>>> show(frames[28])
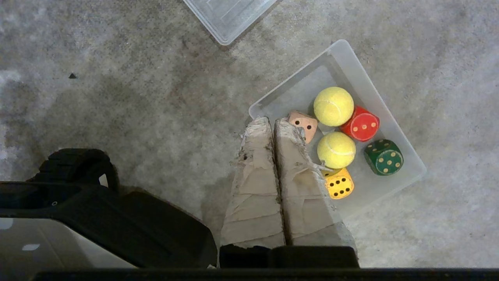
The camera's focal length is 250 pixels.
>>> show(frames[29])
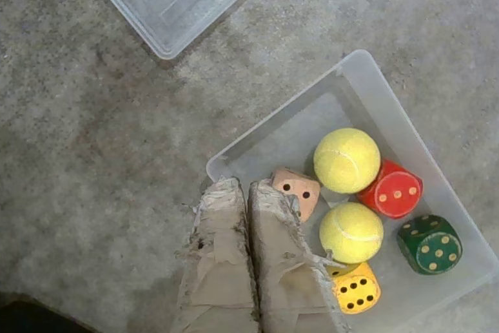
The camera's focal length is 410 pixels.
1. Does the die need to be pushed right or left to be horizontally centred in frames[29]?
left
